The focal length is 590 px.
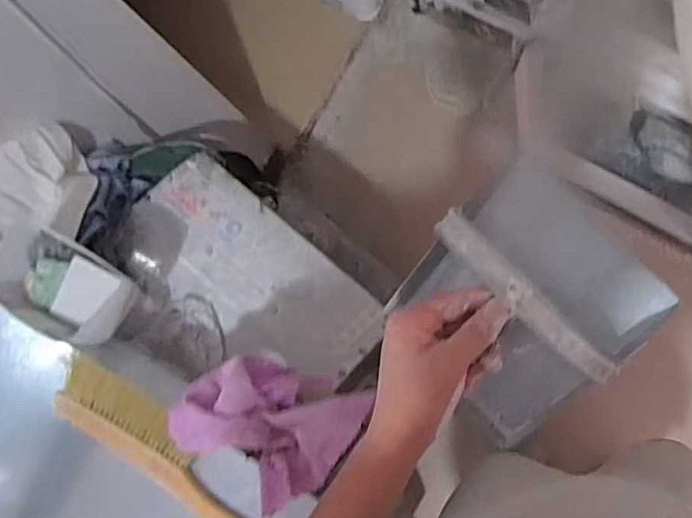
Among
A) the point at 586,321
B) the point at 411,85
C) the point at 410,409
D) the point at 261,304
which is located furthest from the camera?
the point at 411,85

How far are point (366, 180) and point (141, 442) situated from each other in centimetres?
111.4

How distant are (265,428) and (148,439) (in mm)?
213

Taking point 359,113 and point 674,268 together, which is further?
point 359,113

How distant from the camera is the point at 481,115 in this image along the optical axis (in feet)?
5.384

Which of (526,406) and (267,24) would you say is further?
(267,24)

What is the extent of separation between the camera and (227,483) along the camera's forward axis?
2.534ft

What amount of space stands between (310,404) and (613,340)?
328mm

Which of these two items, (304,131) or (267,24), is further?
(267,24)

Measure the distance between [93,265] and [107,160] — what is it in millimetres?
350

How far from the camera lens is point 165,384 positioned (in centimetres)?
84.2

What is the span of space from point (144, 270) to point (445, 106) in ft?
3.292

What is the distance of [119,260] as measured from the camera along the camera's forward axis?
103.3 cm

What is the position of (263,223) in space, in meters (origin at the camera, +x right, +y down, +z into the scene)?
(-0.126, -0.055, 1.002)

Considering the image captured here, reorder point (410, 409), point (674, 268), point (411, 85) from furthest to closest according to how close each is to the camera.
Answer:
point (411, 85)
point (674, 268)
point (410, 409)

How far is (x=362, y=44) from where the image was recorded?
178.6 centimetres

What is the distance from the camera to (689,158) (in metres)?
1.212

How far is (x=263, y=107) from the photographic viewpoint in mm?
1669

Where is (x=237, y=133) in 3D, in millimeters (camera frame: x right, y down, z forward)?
(-250, -299, 1534)

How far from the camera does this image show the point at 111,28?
1.131 m

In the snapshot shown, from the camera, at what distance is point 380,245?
5.755 ft

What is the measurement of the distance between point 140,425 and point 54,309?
178 mm

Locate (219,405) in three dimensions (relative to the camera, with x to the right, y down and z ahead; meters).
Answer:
(-0.132, 0.160, 0.664)
